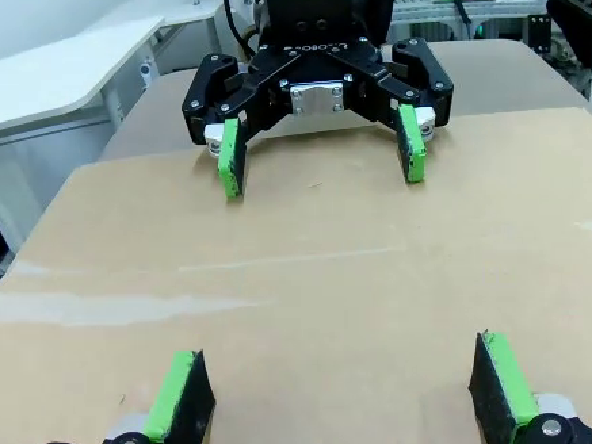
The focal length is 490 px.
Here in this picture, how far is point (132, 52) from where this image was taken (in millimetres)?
965

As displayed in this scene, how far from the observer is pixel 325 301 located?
0.190 metres

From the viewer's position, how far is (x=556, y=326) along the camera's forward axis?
15.1 centimetres

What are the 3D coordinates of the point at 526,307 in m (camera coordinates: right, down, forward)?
(0.084, 0.032, 0.164)

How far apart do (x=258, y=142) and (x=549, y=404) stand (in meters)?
0.241

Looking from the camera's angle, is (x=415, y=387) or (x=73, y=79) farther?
(x=73, y=79)

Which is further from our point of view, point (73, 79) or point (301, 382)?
point (73, 79)

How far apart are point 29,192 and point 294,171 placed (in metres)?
1.773

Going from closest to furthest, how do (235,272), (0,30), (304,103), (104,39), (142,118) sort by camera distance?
(235,272) → (304,103) → (142,118) → (104,39) → (0,30)

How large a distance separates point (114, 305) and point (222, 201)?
0.083 m

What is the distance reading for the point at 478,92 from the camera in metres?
0.547

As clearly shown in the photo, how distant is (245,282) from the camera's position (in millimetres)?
210

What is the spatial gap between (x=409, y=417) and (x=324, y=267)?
0.085 m

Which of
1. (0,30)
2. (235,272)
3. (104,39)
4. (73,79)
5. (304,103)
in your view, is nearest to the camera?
(235,272)

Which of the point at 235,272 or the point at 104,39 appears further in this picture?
the point at 104,39

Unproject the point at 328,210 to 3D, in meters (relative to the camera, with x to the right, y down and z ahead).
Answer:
(0.016, -0.006, 0.243)

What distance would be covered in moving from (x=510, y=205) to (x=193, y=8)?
5.332 feet

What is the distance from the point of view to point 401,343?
158 millimetres

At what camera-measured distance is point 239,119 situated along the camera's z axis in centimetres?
26.5

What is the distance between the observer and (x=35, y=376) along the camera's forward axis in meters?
0.182

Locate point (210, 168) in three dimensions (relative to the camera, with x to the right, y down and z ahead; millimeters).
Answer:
(-51, -32, 290)

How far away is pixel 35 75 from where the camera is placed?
3.146 feet
